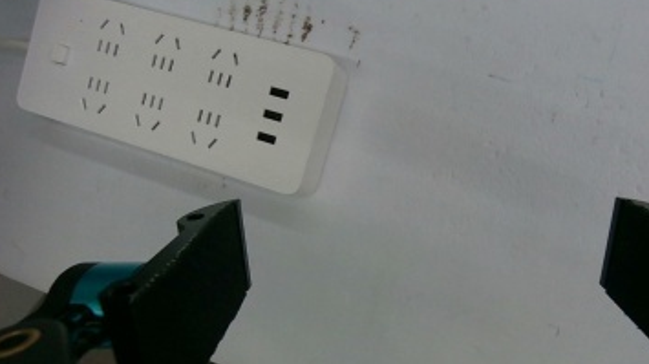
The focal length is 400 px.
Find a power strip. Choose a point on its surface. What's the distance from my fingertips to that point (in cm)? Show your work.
Where the fingertips would meet: at (413, 214), depth: about 11.2 cm
Power strip: at (180, 83), depth: about 24.8 cm
Forward = object depth - fingertip depth = 24.8 - 11.2 = 13.6 cm
Right of the fingertips: about -13.5 cm
Down from the fingertips: about -7.4 cm
Total distance = sqrt(forward^2 + right^2 + down^2) = sqrt(13.6^2 + (-13.5)^2 + (-7.4)^2) = 20.5 cm
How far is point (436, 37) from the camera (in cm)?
24.8
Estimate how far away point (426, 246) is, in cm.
25.0
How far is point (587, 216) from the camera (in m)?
0.23
